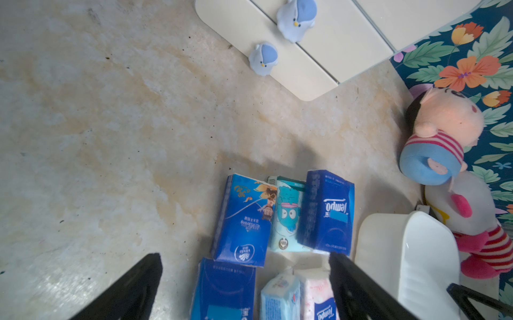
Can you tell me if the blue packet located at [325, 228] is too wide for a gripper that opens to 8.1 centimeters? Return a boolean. false
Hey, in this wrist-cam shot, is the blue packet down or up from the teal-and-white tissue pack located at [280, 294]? up
